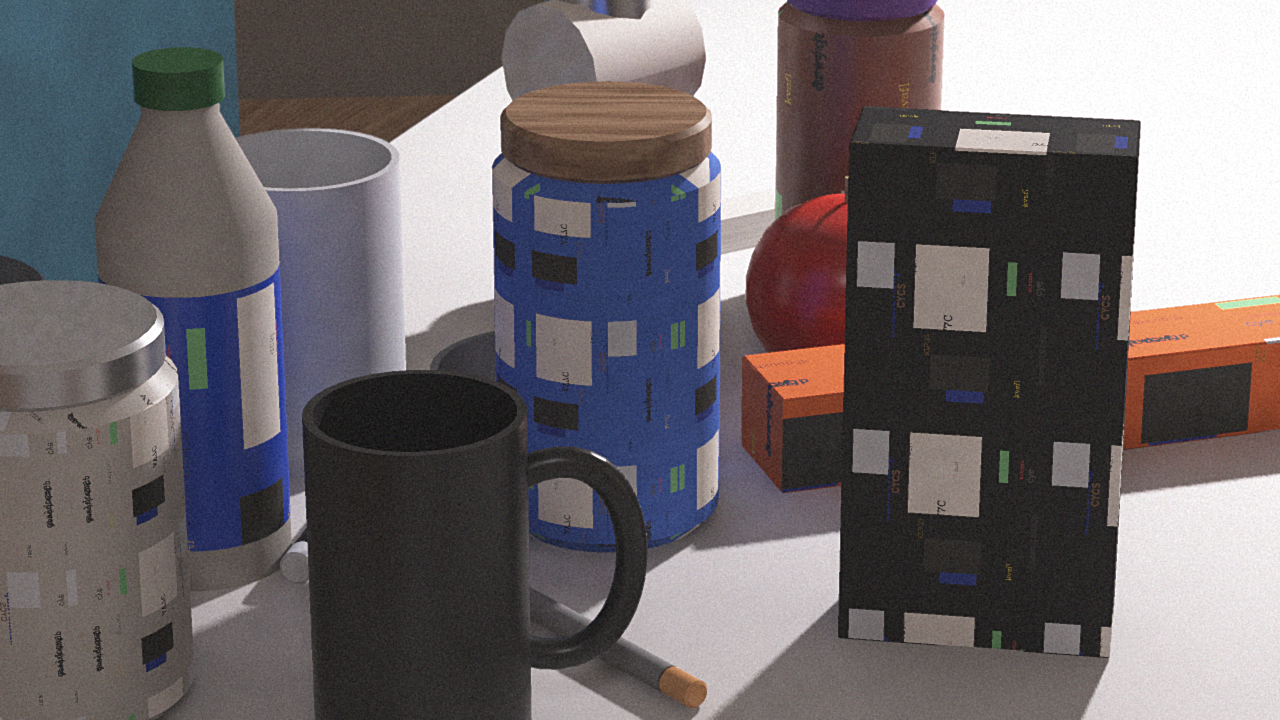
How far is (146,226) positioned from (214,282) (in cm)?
2.9

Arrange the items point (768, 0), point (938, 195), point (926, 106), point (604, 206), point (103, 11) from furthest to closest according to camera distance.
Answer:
point (103, 11) → point (768, 0) → point (926, 106) → point (604, 206) → point (938, 195)

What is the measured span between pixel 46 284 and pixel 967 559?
30.9cm

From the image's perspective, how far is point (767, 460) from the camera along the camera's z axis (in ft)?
4.017

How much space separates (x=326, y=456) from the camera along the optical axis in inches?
38.69

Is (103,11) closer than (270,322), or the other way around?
(270,322)

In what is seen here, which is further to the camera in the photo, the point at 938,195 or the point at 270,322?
the point at 270,322

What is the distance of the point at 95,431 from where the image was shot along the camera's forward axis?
0.994 metres

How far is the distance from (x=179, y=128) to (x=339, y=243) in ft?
0.382

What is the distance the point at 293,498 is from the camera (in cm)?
121.0

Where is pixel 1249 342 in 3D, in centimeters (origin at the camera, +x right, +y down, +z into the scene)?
(22.9, -0.7, 125.1)

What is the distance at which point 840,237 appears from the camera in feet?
4.180

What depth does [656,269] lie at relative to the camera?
44.31 inches

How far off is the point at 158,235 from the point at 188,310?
1.07 inches

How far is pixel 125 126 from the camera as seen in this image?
207.4cm

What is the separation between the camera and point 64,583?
1.007 metres

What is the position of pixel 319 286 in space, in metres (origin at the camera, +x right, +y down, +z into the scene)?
(-0.116, -0.027, 1.200)
